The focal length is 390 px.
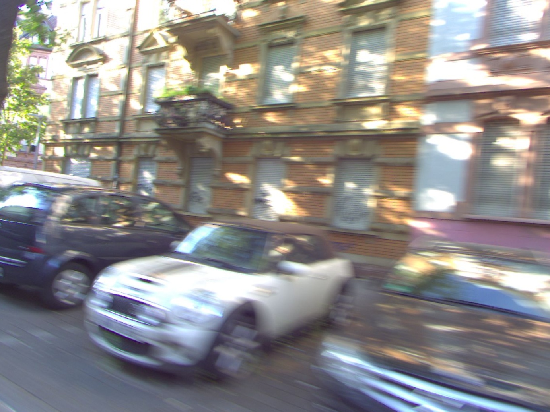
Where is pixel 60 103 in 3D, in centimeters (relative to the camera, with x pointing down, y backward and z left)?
(-452, -1847, 982)

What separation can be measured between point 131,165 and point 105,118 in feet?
8.48

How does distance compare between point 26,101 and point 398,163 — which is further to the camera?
point 26,101

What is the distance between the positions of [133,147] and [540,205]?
1360 centimetres

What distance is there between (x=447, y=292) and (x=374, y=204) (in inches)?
241

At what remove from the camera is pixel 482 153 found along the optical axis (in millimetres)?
9029

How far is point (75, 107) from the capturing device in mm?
18088

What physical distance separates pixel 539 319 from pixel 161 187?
13342 millimetres

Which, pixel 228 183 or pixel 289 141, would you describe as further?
pixel 228 183

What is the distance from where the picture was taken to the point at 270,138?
39.4ft

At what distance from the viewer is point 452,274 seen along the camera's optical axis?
413 centimetres

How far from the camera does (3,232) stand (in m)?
4.98

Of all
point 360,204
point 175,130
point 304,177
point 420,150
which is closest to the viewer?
point 420,150

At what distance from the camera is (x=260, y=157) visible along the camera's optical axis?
485 inches

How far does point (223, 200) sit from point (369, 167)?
491cm

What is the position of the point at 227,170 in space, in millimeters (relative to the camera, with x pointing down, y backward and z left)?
(-1119, -12999, 1548)

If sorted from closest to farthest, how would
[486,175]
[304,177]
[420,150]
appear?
[486,175] < [420,150] < [304,177]

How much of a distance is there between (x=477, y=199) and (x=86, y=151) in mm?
15197

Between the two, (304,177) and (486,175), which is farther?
(304,177)

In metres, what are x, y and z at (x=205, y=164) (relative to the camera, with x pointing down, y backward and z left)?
(-1.37, -13.78, 2.40)

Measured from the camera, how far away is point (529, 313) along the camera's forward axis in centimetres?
289

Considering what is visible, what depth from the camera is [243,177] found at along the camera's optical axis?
12.6 meters

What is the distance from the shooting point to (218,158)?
42.9 feet
